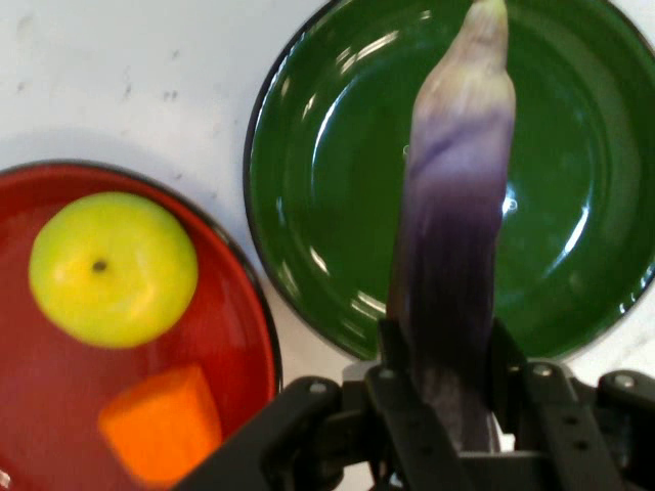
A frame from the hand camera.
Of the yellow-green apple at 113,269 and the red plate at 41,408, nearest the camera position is the yellow-green apple.
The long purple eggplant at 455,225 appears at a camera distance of 6.4 inches.
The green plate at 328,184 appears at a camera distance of 13.9 inches.
